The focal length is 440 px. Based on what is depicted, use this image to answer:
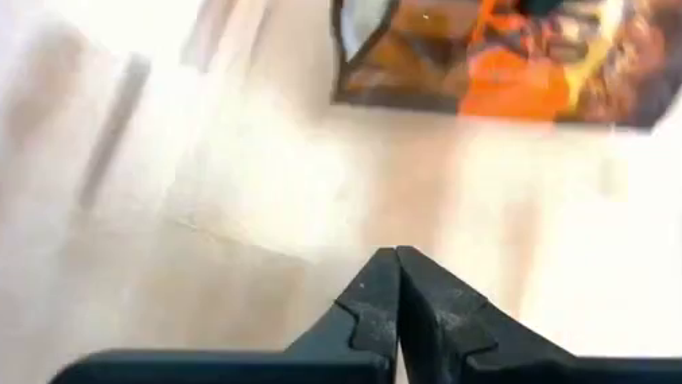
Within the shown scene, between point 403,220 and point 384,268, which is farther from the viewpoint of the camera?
point 403,220

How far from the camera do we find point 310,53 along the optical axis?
0.141m

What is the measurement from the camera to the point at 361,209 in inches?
5.57

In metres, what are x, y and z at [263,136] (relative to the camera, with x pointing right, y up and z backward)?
(-0.023, 0.017, -0.132)

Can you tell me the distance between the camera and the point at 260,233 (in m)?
0.128

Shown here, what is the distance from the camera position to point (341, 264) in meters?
0.136

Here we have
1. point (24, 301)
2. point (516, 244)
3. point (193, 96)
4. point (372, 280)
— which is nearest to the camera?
point (372, 280)

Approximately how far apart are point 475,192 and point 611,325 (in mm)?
86

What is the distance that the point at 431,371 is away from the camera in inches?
2.81

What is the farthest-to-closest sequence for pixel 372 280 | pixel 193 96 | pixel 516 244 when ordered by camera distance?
1. pixel 516 244
2. pixel 193 96
3. pixel 372 280

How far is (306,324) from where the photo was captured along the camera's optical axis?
13.0 cm

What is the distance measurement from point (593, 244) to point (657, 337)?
0.054m

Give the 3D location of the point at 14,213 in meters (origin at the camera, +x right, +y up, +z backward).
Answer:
(-0.079, -0.005, -0.106)

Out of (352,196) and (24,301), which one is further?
(352,196)

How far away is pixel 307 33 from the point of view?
14.2cm

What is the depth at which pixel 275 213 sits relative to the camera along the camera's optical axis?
0.130 m

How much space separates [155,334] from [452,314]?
3.23 inches

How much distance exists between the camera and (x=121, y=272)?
4.45 inches

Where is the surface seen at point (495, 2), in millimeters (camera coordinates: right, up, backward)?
(42, 52, -118)

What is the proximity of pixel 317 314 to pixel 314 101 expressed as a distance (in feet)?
0.217

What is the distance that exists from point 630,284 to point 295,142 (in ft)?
0.519

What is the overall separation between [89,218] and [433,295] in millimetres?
89

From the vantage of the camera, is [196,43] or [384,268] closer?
[384,268]
